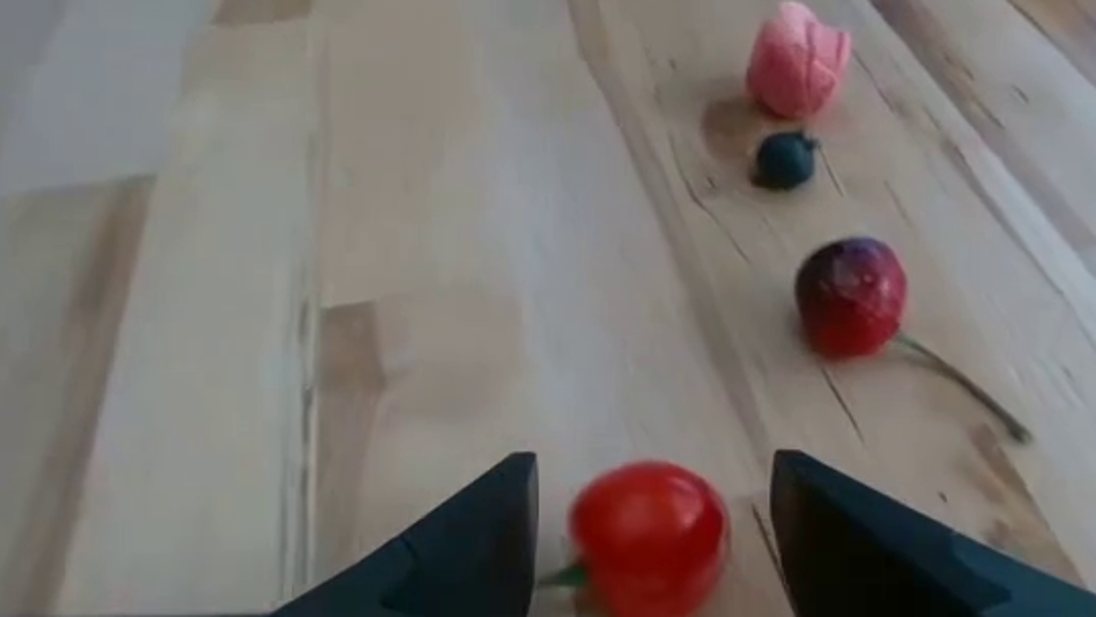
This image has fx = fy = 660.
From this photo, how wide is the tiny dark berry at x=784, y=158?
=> 1.4 centimeters
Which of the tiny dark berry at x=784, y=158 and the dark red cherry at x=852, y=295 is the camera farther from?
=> the tiny dark berry
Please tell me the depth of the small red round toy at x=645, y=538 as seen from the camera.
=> 10.3 centimeters
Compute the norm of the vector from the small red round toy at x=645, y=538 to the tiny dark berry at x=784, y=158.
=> 10.7 centimeters
